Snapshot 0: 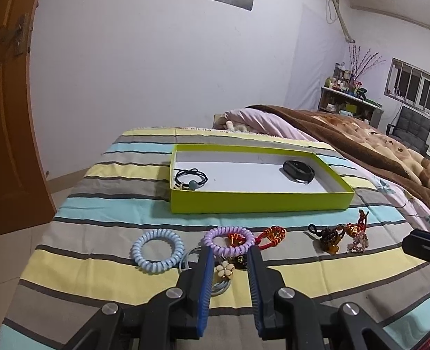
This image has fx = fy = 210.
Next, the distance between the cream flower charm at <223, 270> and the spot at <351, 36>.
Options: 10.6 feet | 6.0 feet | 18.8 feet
10.6 feet
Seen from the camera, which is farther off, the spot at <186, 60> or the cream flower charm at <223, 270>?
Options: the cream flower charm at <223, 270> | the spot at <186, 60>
the spot at <186, 60>
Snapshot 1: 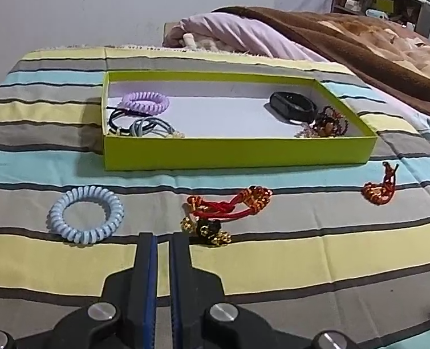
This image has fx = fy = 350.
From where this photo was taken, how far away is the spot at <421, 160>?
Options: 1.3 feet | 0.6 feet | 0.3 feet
1.3 feet
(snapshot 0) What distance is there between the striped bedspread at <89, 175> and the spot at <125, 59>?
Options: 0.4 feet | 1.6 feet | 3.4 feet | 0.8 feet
3.4 feet
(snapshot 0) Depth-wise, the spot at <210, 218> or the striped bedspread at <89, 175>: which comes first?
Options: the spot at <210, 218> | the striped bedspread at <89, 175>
the spot at <210, 218>
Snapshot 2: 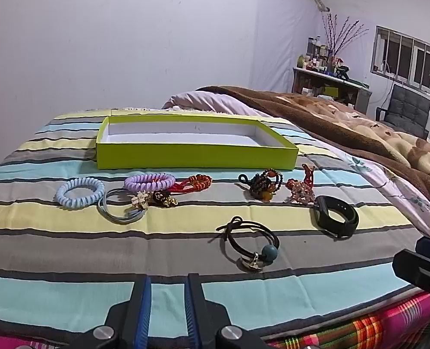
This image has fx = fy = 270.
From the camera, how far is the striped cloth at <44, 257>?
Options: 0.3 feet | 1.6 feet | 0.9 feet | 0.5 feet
0.5 feet
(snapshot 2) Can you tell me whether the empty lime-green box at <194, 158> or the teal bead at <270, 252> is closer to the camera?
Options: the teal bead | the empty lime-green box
the teal bead
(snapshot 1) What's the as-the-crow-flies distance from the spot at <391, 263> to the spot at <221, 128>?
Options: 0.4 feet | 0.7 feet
0.7 feet
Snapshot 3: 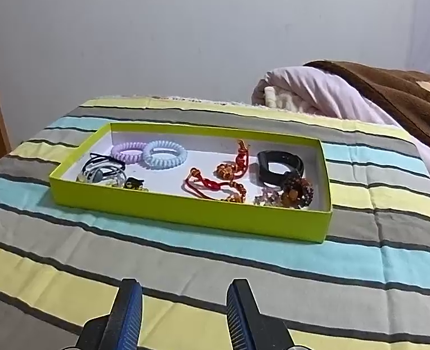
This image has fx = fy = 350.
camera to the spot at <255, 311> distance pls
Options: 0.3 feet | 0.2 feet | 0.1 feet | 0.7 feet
0.3 feet
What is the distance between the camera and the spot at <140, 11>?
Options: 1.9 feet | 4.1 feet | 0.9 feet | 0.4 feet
4.1 feet
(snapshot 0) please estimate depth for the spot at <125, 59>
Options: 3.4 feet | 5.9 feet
3.4 feet
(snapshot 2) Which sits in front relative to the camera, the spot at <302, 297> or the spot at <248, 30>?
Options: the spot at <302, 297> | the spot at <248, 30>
the spot at <302, 297>
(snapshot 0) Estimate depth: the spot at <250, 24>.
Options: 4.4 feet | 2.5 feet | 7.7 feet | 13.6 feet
4.4 feet
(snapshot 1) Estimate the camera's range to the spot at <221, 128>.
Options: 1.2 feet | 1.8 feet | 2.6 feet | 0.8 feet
1.2 feet
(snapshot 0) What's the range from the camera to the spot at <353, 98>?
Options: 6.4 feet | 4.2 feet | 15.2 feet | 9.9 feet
6.4 feet
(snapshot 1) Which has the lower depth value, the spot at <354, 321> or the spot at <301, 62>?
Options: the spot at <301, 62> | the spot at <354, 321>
the spot at <354, 321>
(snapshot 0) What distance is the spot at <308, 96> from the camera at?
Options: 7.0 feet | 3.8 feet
7.0 feet
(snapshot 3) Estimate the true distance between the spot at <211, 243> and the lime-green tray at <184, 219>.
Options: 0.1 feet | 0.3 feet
0.1 feet
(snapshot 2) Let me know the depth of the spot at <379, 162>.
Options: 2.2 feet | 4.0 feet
2.2 feet
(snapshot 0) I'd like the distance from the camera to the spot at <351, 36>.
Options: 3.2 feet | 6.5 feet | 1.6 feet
6.5 feet
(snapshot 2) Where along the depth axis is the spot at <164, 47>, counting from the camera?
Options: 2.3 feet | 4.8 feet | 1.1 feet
4.8 feet
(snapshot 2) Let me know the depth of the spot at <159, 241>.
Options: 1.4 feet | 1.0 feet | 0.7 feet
0.7 feet
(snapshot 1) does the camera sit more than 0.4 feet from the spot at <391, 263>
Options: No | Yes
Yes
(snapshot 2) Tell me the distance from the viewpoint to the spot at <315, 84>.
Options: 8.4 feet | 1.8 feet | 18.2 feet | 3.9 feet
8.4 feet
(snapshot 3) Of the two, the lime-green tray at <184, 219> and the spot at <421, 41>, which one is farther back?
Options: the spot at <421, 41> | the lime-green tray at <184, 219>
the spot at <421, 41>
